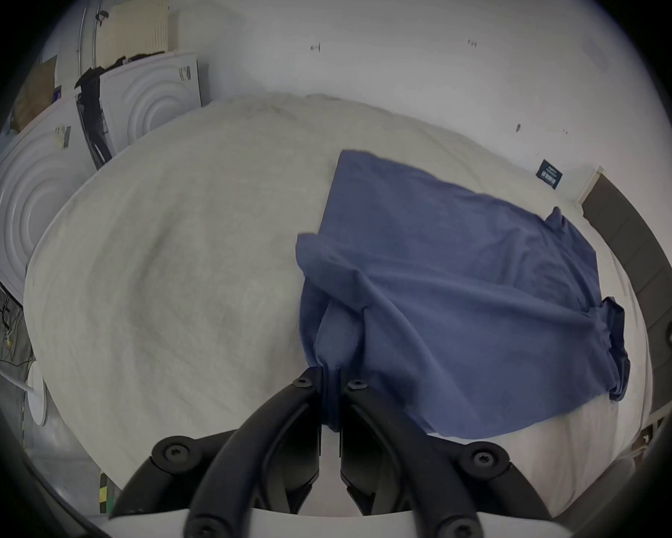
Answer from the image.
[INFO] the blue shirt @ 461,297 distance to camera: 16.7 cm
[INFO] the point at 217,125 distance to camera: 38.6 cm
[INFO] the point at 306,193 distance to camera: 23.2 cm
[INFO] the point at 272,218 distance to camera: 20.4 cm
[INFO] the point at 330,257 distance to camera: 16.7 cm
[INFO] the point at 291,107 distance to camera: 52.1 cm
